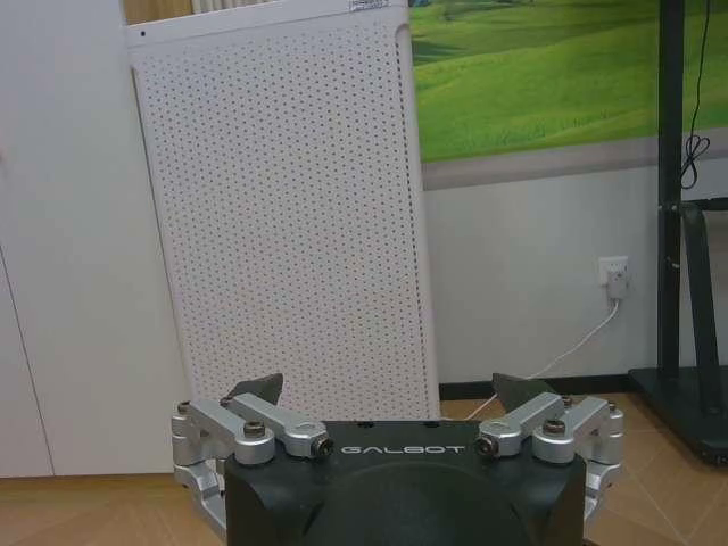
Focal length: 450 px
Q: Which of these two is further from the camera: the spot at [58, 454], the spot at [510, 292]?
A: As for the spot at [58, 454] and the spot at [510, 292], the farther away is the spot at [510, 292].
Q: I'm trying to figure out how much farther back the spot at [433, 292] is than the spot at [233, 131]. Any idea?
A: Compared with the spot at [233, 131], the spot at [433, 292] is farther from the lens by 552 mm.
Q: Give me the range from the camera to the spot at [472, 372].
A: The spot at [472, 372] has a depth from the camera of 1440 mm.
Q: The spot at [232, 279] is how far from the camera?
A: In this image, the depth of the spot at [232, 279] is roughly 907 mm.
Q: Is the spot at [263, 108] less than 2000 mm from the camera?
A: Yes
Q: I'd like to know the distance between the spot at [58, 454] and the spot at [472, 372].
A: Measured in 3D, the distance from the spot at [58, 454] to the spot at [472, 372] is 1158 mm.
